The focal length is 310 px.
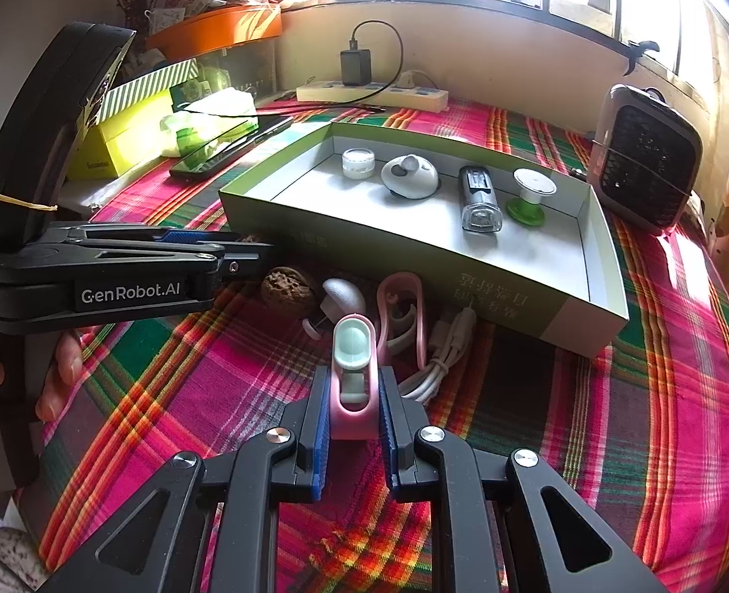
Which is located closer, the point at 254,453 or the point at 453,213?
the point at 254,453

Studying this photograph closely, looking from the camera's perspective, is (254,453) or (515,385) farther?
(515,385)

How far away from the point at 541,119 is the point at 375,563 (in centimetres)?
62.5

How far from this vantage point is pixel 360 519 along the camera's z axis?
0.094 m

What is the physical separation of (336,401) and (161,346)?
11.1cm

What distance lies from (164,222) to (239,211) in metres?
0.111

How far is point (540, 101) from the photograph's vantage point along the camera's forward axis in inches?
15.73

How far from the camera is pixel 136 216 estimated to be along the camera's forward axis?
0.238 metres

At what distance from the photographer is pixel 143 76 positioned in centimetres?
26.2

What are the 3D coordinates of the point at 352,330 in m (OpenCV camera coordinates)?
(-0.005, 0.013, 0.122)

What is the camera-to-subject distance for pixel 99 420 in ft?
0.363

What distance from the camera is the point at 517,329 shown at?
0.468ft

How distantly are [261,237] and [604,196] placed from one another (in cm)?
31.0

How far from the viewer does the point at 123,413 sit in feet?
0.380

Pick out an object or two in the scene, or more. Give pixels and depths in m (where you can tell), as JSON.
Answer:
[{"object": "white cable", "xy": [442, 353]}, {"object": "pink holder", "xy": [402, 307], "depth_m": 0.146}, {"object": "shallow green-walled box", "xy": [402, 252], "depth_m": 0.143}]

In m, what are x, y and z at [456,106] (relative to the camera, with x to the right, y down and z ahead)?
(0.157, -0.318, 0.430)

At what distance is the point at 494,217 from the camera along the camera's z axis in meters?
0.184

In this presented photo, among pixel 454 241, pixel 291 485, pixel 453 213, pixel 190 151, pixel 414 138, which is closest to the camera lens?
pixel 291 485
